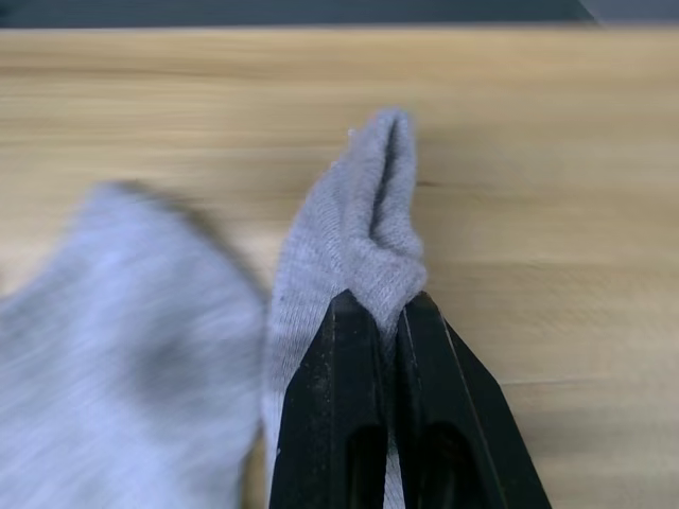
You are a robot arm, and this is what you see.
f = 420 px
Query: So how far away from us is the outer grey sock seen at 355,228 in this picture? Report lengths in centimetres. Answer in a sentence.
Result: Measured from the camera, the outer grey sock seen at 355,228 is 8.9 centimetres away.
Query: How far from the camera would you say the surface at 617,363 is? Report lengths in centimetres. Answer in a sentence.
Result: Relative to the camera, the surface at 617,363 sits at a depth of 12.8 centimetres.
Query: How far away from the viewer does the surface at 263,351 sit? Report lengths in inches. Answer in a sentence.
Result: In this image, the depth of the surface at 263,351 is roughly 4.3 inches.
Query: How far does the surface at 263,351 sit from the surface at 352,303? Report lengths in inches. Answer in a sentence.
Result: The estimated distance from the surface at 263,351 to the surface at 352,303 is 1.7 inches.
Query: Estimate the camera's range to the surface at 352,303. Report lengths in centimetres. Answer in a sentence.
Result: Looking through the camera, the surface at 352,303 is about 7.9 centimetres away.
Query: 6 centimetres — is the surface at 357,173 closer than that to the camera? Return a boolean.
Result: False
